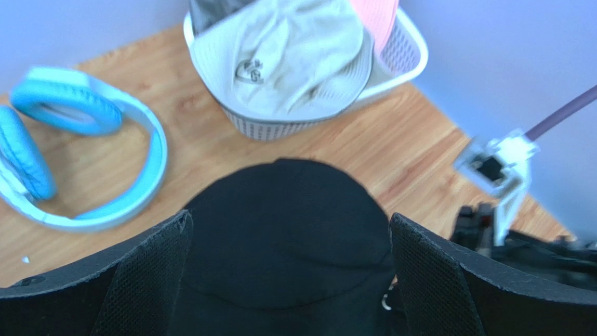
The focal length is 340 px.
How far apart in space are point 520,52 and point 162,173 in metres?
0.542

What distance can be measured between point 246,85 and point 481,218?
31.5 centimetres

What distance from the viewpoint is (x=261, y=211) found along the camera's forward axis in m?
0.212

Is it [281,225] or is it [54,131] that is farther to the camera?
[54,131]

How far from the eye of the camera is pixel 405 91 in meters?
0.626

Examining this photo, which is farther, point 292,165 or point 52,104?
point 52,104

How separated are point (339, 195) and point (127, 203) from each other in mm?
283

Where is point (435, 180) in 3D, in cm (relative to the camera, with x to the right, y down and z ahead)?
(22.1, 2.1, 54.9)

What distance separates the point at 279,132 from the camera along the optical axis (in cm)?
49.4

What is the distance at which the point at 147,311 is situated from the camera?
0.105 meters

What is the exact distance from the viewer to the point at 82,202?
16.59 inches

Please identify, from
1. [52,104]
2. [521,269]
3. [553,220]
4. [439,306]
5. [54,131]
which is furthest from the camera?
[553,220]

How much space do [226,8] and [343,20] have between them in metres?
0.166

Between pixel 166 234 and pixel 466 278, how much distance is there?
0.099 metres

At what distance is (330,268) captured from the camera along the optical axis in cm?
20.5

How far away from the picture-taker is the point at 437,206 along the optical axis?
0.528 m

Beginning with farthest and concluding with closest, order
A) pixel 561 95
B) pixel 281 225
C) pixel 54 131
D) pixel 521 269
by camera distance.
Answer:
pixel 561 95 > pixel 54 131 > pixel 521 269 > pixel 281 225

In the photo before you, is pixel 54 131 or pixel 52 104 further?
pixel 54 131

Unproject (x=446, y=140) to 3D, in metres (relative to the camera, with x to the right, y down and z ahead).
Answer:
(0.258, -0.048, 0.592)

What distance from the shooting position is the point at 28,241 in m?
0.389

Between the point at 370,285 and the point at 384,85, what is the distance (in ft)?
1.153

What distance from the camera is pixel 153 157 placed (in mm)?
426

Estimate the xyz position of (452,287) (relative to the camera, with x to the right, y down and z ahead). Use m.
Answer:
(0.043, 0.033, 0.094)
